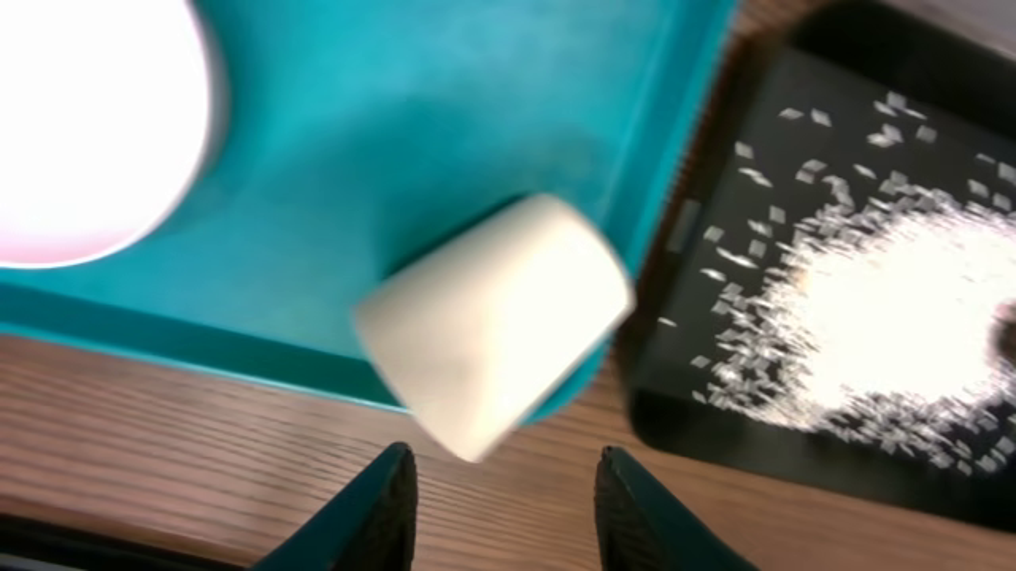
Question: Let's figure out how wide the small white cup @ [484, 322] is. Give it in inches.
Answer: roughly 3.4 inches

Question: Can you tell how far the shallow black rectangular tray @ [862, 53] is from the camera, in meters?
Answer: Roughly 0.205 meters from the viewpoint.

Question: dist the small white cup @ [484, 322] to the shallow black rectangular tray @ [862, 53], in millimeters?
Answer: About 187 millimeters, straight-line.

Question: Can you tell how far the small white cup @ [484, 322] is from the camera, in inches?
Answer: The small white cup @ [484, 322] sits about 6.6 inches away.

